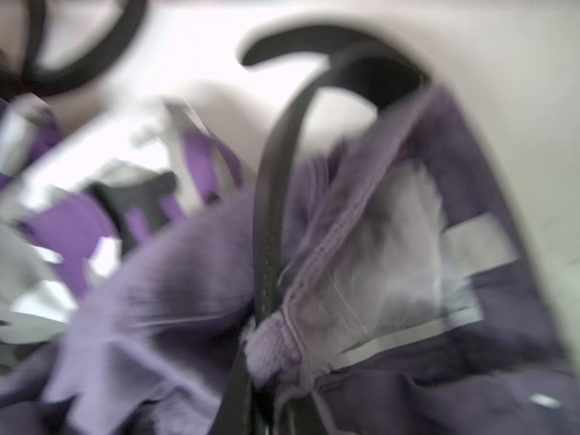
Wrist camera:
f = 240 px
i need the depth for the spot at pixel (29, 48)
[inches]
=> 12.5
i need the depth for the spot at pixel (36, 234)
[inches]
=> 6.5
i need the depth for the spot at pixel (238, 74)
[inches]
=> 9.9
